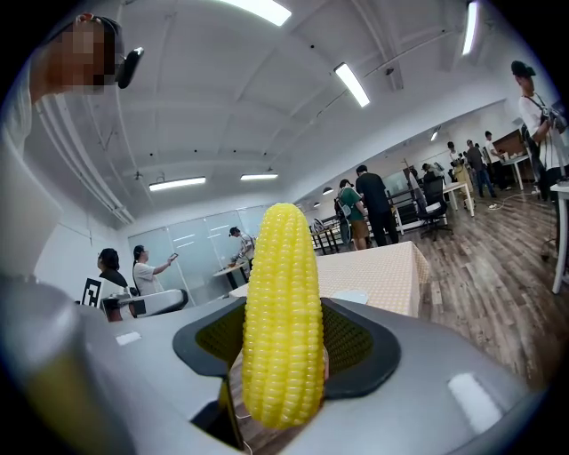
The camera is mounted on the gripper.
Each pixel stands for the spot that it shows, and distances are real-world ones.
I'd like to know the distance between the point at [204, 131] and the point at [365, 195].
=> 11.3ft
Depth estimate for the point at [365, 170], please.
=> 6.9ft
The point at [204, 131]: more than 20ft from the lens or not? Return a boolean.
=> false
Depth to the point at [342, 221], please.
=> 7.5ft
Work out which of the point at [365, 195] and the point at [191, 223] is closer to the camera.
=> the point at [365, 195]
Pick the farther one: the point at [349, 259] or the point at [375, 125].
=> the point at [375, 125]
